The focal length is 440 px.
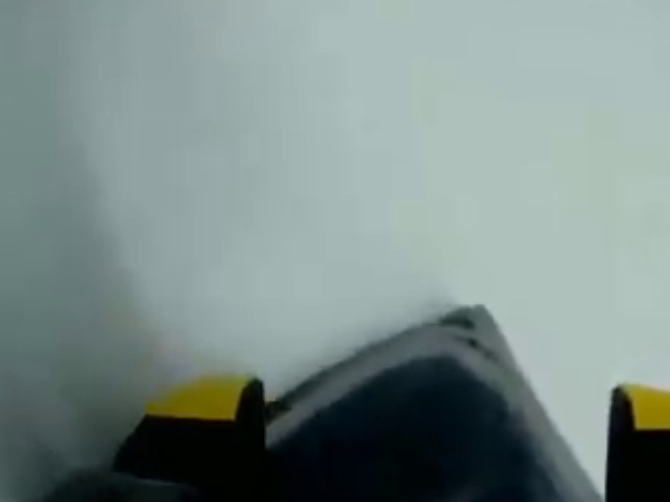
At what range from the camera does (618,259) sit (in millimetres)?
209

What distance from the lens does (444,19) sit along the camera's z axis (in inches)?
9.22

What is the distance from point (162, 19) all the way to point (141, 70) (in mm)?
33

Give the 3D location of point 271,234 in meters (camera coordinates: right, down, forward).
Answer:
(-0.025, -0.006, 0.173)

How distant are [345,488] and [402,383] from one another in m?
0.04

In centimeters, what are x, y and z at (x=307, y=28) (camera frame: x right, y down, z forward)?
(-1.7, -11.2, 20.8)

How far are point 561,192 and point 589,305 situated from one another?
63 millimetres

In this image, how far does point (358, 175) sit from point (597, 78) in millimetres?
203

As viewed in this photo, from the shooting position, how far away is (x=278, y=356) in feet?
0.53

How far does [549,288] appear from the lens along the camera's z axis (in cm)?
19.4

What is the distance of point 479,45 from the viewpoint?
0.769ft

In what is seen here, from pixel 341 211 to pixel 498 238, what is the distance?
0.07 m

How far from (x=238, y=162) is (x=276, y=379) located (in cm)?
8.6

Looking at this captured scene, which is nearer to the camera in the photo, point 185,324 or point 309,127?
point 185,324

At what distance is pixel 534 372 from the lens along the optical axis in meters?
0.18

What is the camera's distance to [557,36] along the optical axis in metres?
0.26

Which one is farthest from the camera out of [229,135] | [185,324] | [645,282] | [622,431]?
[645,282]

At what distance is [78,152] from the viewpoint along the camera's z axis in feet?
0.54

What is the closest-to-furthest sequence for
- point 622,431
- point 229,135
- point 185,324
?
point 622,431, point 185,324, point 229,135

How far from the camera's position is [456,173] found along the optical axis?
0.20m

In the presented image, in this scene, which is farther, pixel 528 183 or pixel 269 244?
pixel 528 183

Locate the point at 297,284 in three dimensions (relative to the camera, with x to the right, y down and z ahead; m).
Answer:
(-0.014, 0.013, 0.170)
